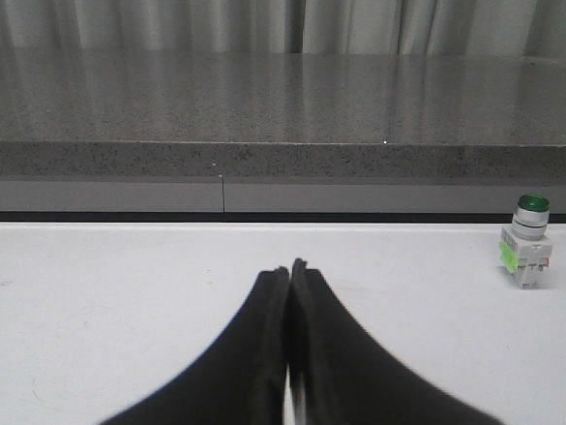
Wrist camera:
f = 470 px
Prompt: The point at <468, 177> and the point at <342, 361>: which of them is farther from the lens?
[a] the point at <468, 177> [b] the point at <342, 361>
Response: a

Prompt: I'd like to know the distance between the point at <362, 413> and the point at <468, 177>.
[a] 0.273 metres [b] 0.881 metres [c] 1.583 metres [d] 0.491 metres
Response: d

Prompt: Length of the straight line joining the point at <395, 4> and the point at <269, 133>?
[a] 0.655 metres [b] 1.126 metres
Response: a

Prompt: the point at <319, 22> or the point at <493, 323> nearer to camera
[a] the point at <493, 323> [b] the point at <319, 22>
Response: a

